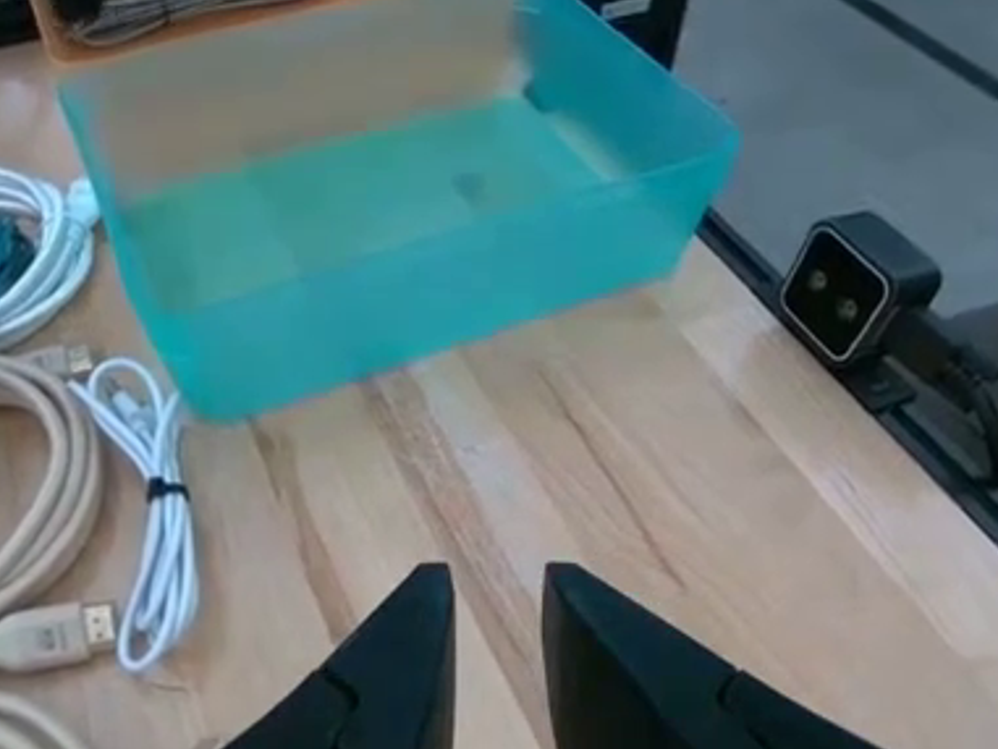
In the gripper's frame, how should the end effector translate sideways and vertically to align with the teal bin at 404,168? Left by 17 mm, up by 39 mm.
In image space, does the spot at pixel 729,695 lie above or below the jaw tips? Below.
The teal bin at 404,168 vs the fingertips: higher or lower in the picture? Higher.
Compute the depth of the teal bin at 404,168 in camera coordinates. Around 446 mm.
